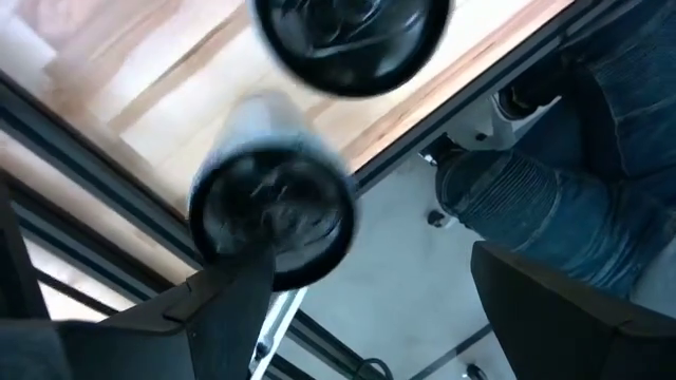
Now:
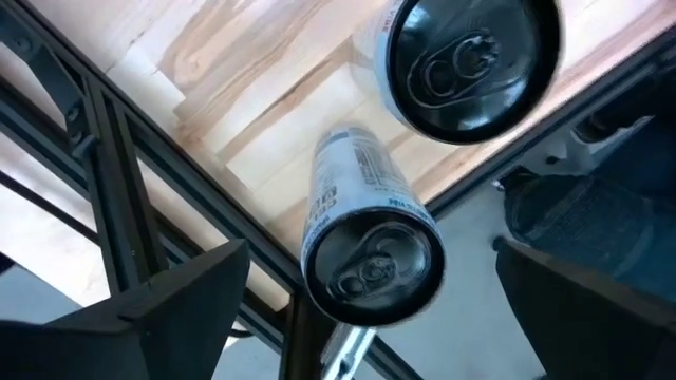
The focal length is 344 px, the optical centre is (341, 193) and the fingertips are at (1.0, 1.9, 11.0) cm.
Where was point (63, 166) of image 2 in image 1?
out of view
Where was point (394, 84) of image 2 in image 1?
[267, 24]
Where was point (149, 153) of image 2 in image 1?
[10, 120]
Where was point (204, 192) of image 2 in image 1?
[92, 168]
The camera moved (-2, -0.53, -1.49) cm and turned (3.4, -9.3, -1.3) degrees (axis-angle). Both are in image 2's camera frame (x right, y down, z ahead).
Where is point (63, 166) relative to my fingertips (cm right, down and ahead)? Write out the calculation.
Same point in image 1: out of view, so can't triangulate
Depth by eye ≈ 25.1 cm
Right of the camera ≈ -20.6 cm
Down from the camera ≈ -2.0 cm
From the fingertips = (right, down, depth) − fingertips = (-20.6, -2.0, 25.1) − (1.0, 1.9, 11.0) = (-21.6, -3.9, 14.1) cm
Between the fingers? no
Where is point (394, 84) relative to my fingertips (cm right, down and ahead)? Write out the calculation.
Same point in image 1: (267, 24)
Lens distortion: small
With the camera's turn undone = (267, 24) rotated by (-3.4, 9.3, 1.3) degrees = (329, 51)
Parallax in x = 329 − 394 = -65 px
Pixels from centre = 329 − 341 = -12 px
Depth = (focal length × move right − pixels from centre × move ahead) ÷ parallax = (344 × (-2) − (-12) × (-1.49)) ÷ (-65) = (-688 − 17.88) ÷ (-65) = -705.88 ÷ (-65) = 10.9 cm
Right of the camera = (x − centre x) × depth ÷ focal length = (394 − 341) × 10.9 ÷ 344 = 1.7 cm
Down from the camera = (y − centre y) × depth ÷ focal length = (84 − 193) × 10.9 ÷ 344 = -3.5 cm
From the fingertips = (right, down, depth) − fingertips = (1.7, -3.5, 10.9) − (1.0, 1.9, 11.0) = (0.7, -5.4, -0.1) cm
Between the fingers? no
